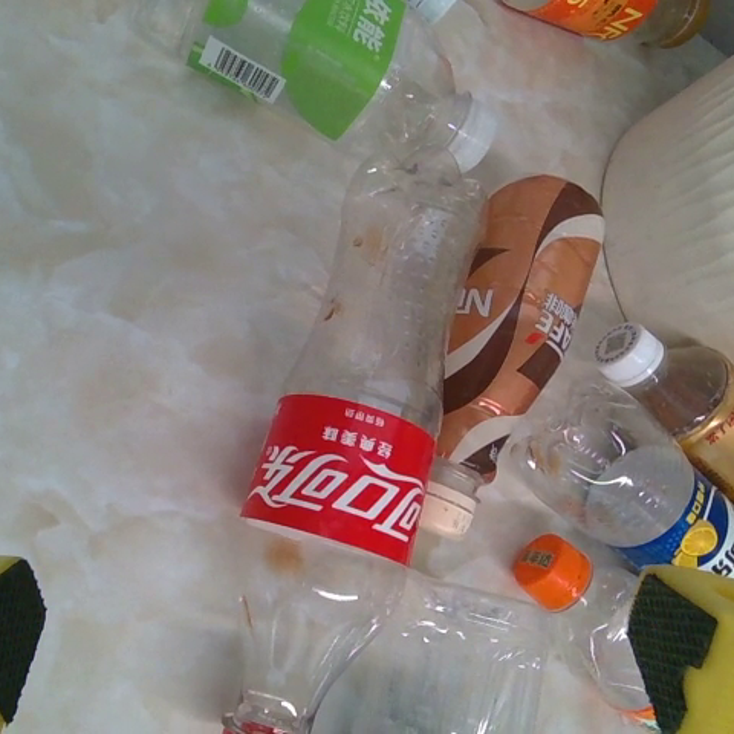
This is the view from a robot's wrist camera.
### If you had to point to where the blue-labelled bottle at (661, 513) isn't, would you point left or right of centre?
Left

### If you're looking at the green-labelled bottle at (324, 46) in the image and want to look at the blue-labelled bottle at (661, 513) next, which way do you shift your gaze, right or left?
Right

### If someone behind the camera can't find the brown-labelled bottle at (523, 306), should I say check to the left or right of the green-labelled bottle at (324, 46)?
Right

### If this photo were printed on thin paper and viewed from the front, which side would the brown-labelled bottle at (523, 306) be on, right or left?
Right

